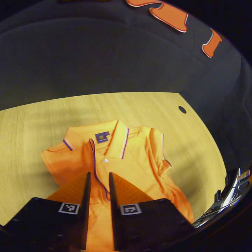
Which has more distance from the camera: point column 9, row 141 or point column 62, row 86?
point column 62, row 86
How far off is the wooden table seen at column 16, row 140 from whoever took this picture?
0.199 metres
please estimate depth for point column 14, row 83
0.181 metres
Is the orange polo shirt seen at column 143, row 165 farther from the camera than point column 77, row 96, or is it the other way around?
point column 77, row 96
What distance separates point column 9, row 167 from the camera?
0.146 metres
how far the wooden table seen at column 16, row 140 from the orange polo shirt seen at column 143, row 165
0.367 metres
